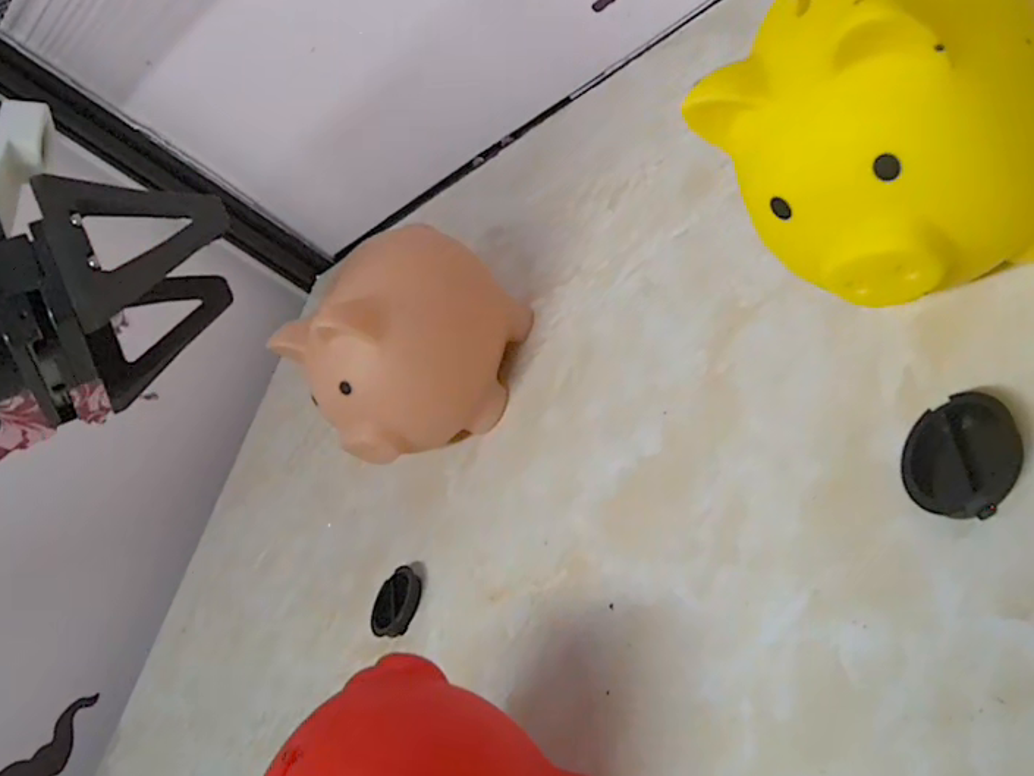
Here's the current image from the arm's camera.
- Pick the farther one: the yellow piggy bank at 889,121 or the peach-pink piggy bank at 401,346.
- the peach-pink piggy bank
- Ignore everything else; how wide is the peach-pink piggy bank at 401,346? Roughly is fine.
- ~113 millimeters
